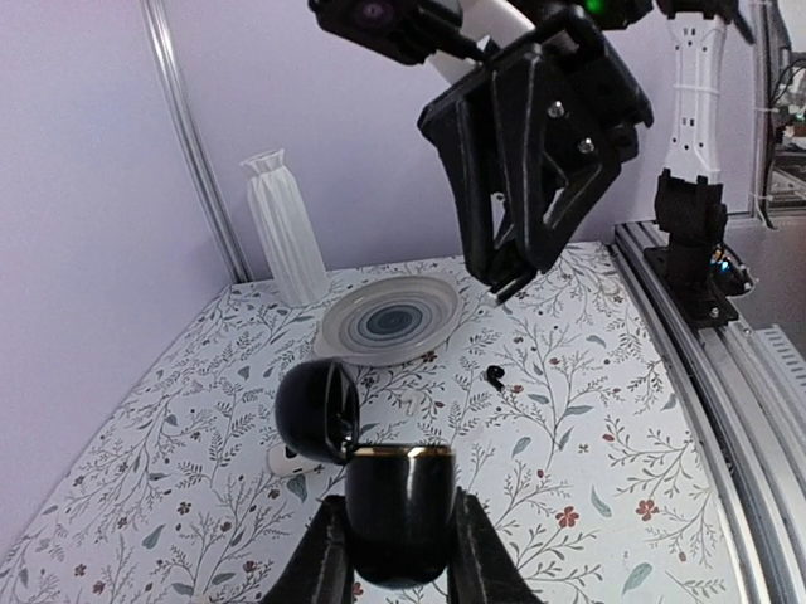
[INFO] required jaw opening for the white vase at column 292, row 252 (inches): 3
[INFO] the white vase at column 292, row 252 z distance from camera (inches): 25
